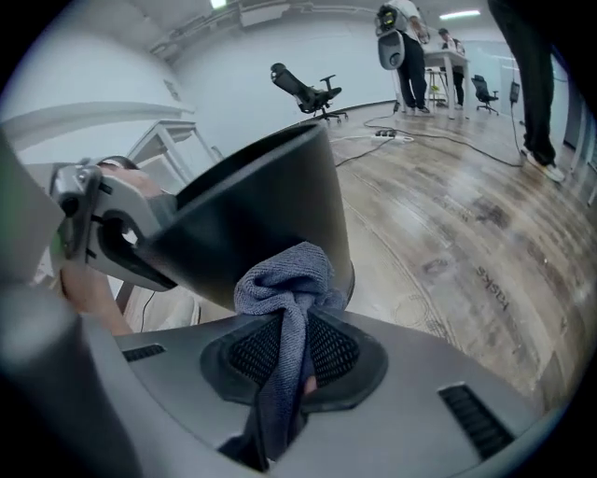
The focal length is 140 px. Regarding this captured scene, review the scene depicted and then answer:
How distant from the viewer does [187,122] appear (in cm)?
100.6

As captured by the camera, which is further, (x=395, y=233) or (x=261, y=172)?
(x=395, y=233)

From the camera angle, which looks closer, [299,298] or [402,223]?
[299,298]

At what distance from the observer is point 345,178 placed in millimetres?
511

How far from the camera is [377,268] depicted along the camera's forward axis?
0.250 metres

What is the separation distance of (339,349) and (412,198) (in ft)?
1.445

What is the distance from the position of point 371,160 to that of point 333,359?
2.349 ft

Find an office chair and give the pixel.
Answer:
[307,92]

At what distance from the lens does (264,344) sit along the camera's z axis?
74 millimetres

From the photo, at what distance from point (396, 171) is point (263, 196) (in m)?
0.581

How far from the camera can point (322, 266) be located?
0.375 feet

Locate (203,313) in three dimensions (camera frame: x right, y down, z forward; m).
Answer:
(-0.266, 0.219, 0.334)

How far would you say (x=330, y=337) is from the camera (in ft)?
0.236

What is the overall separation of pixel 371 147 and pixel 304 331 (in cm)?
88.6

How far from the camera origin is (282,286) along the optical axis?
0.103m

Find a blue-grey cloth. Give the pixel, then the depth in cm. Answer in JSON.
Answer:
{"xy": [285, 289], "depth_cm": 10.2}

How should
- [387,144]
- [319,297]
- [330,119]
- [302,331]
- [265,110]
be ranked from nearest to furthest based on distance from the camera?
[302,331] → [319,297] → [387,144] → [330,119] → [265,110]

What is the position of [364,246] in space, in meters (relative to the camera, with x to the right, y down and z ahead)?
(0.149, 0.022, 0.293)

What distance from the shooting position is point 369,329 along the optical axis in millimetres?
61
